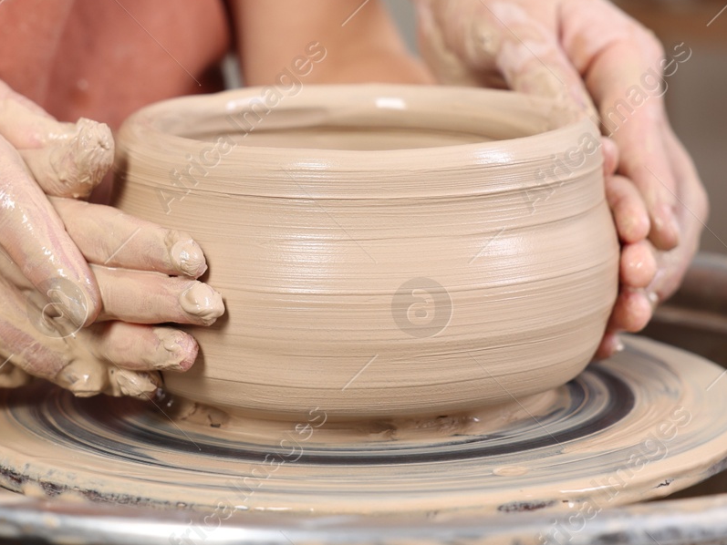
What is the longest measurement of the clay bowl?
Answer:
Around 17.8 cm
Can you estimate how long the bowl rim is?
Answer:
Around 17.4 cm
